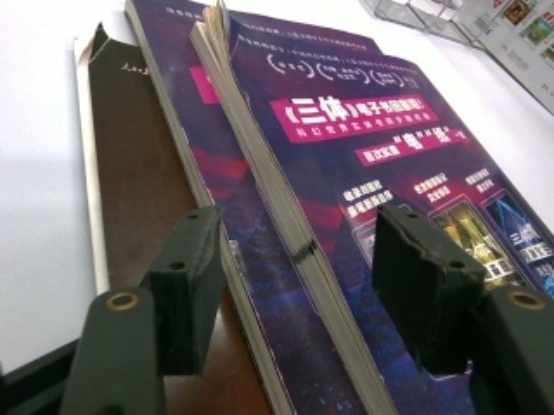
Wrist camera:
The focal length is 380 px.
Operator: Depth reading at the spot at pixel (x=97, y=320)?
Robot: 5.9 centimeters
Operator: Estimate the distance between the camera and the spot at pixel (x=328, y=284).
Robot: 12.6 centimeters
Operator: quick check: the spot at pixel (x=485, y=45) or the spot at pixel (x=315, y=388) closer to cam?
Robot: the spot at pixel (x=315, y=388)
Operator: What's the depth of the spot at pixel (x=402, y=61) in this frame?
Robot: 27.2 centimeters
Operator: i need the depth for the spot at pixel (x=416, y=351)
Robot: 8.0 centimeters
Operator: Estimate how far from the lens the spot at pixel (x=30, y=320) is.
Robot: 10.0 centimeters
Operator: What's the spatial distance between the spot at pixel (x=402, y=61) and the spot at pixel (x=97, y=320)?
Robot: 27.4 centimeters
